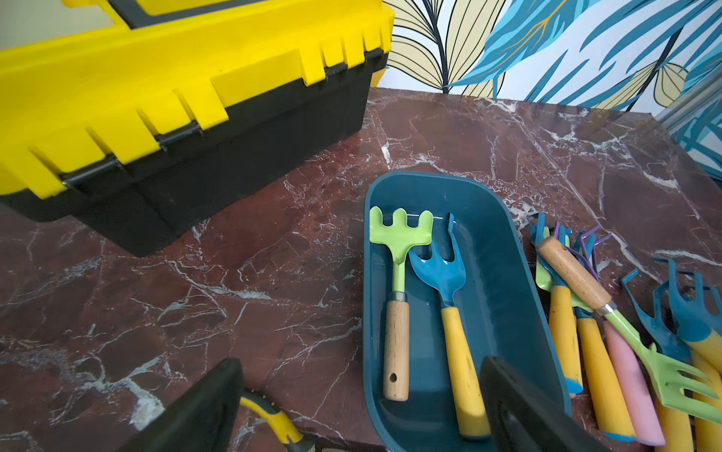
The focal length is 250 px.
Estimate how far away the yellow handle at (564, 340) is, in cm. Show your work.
Real span ≈ 10.2 cm
Opposite edges: (556, 286), (572, 393)
Span in the image = sqrt((572 - 556)^2 + (393 - 286)^2) = 108 px
Depth = focal length * real span / span in the image = 250 * 10.2 / 108 = 23.6 cm
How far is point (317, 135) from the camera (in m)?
0.34
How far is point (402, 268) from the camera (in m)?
0.27
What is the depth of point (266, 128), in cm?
26.2
